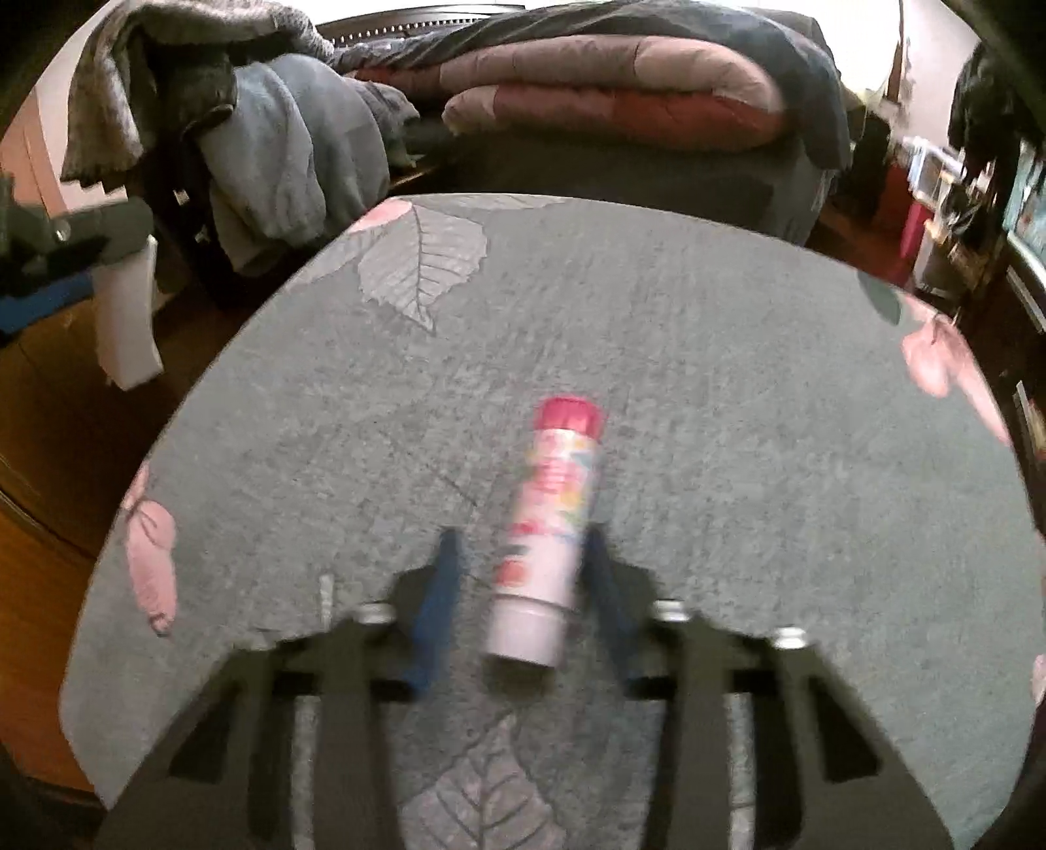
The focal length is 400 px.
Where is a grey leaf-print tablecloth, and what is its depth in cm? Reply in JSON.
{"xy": [752, 393], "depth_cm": 15.9}
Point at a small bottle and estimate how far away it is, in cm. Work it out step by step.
Pixel: (553, 524)
Edges: (510, 525), (583, 538)
Size in the image = √((583 − 510)² + (538 − 525)²) = 74 px
Real size ≈ 2.1 cm
Distance = focal length × real size / size in the image = 400 × 2.1 / 74 = 11.4 cm
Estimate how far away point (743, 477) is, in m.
0.14
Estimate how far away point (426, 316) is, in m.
0.20
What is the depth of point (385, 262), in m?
0.25
